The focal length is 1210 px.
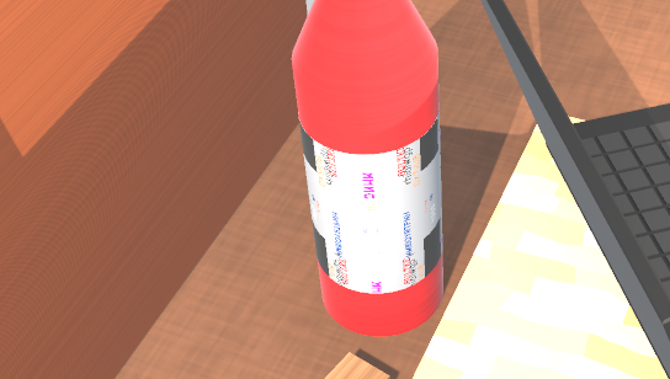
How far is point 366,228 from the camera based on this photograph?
2.166 ft

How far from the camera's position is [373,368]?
2.261ft

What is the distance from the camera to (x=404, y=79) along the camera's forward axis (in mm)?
597

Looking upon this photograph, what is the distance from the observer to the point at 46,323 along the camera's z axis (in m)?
1.137

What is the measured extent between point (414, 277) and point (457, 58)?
264 millimetres

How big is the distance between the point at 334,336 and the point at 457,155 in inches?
6.87

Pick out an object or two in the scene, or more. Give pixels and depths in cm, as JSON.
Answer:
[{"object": "bottle", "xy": [370, 117], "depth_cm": 60.3}]

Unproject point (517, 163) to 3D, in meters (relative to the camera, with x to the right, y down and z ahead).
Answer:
(0.125, -0.018, 0.823)

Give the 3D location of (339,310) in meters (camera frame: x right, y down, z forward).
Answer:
(0.003, 0.073, 0.725)

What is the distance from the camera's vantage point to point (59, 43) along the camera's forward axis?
1041 millimetres

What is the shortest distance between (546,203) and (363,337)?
159 millimetres

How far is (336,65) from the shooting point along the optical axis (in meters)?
0.592

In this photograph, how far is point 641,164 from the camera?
0.793m

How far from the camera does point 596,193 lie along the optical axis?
1.767ft
